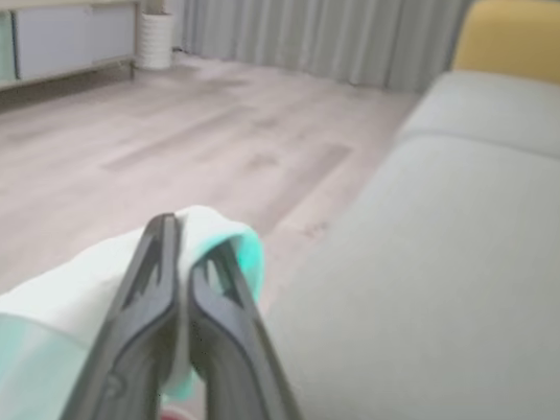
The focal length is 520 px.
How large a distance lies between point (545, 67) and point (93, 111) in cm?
208.2

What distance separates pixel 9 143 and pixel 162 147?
635mm

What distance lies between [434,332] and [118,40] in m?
2.654

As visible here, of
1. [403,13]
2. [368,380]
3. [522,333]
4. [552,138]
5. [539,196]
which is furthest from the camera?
[403,13]

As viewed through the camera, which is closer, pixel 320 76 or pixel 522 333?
pixel 522 333

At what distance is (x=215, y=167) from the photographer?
2009 millimetres

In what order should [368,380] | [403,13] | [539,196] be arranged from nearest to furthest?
[368,380] → [539,196] → [403,13]

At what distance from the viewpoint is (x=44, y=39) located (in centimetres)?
228.6

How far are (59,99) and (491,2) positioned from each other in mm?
2161

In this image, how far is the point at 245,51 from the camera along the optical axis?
154.12 inches

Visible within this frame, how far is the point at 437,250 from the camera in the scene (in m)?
0.878

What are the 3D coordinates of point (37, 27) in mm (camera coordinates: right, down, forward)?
(-1131, -862, 2227)

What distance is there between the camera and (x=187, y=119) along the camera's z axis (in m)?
2.515

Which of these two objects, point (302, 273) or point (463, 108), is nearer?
point (302, 273)

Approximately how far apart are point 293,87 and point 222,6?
1.007m

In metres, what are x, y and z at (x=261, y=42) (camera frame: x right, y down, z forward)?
(-0.136, -1.255, 3.851)

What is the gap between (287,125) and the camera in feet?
8.553

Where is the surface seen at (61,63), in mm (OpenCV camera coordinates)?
(-1104, -750, 2443)

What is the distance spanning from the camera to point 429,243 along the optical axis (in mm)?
896

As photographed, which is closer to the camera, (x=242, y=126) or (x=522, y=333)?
(x=522, y=333)

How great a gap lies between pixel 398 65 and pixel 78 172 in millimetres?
2488

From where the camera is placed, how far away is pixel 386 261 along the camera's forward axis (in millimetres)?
831

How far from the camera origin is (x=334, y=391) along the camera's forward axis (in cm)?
60.4
